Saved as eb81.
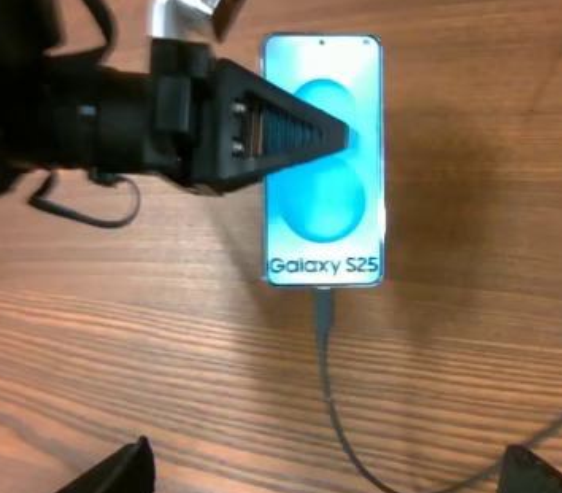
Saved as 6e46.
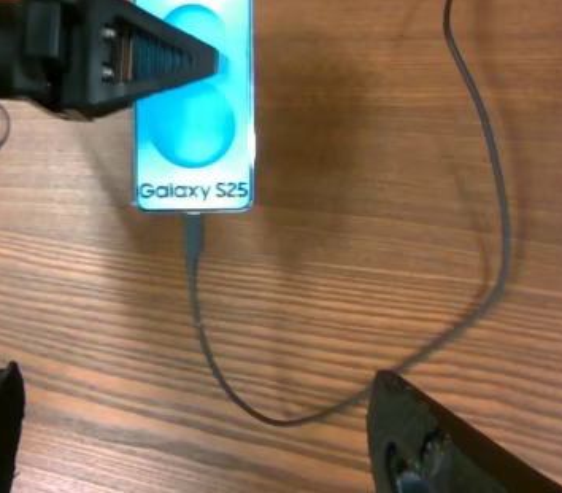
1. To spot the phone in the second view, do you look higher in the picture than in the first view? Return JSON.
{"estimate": "yes"}
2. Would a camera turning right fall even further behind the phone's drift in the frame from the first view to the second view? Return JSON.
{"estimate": "yes"}
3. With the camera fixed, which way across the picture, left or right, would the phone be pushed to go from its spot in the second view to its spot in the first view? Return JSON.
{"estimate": "right"}
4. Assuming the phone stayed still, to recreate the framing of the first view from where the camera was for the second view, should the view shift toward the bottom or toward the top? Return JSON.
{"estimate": "toward the top"}
